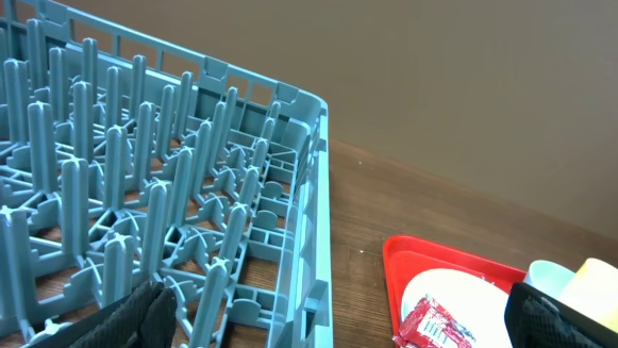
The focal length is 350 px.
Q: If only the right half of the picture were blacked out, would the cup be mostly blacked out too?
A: yes
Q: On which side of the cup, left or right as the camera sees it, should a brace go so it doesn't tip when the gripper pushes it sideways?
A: right
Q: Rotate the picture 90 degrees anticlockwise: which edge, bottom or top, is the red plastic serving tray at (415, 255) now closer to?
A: top
